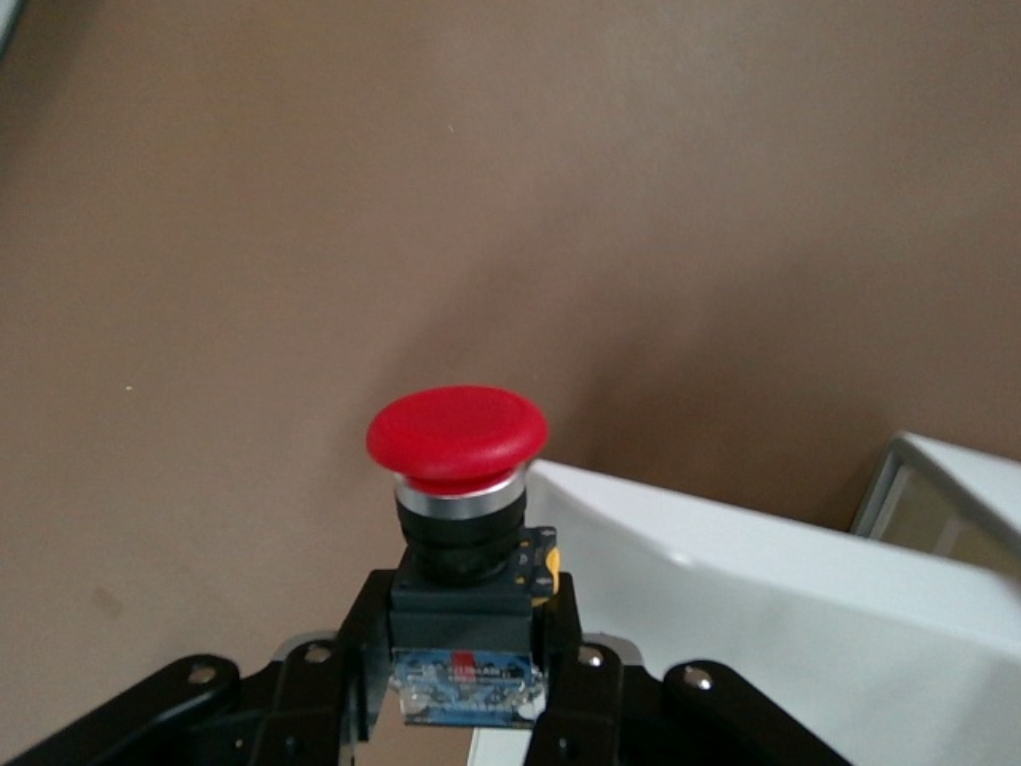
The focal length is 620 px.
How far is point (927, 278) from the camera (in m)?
0.351
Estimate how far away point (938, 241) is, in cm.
34.5
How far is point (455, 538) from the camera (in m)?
0.133
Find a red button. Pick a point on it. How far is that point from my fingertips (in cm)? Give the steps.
Where the fingertips would meet: at (473, 610), depth ~ 16.4 cm
Red button: at (455, 439), depth ~ 13.0 cm
Ahead = object depth - fingertip depth = 13.0 - 16.4 = -3.4 cm
Right of the fingertips ~ -0.2 cm
Down from the fingertips ~ -4.8 cm
Straight-line distance = sqrt(ahead**2 + right**2 + down**2) = sqrt((-3.4)**2 + (-0.2)**2 + (-4.8)**2) = 5.9 cm
